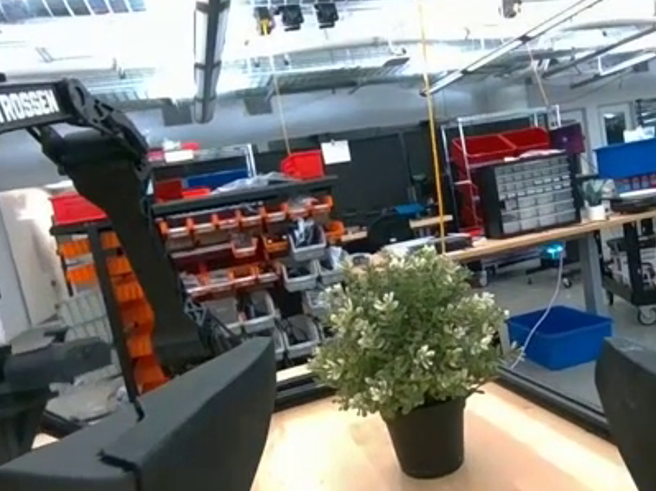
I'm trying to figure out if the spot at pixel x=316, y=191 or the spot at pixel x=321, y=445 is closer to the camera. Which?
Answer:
spot at pixel x=321, y=445
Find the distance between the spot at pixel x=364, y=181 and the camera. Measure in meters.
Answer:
4.74
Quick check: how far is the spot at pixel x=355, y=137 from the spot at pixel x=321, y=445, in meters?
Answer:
4.35
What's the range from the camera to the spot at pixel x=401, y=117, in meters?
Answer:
5.22
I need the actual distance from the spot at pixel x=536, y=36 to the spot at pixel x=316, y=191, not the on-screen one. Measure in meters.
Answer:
3.85
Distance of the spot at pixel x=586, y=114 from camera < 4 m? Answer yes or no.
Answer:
No
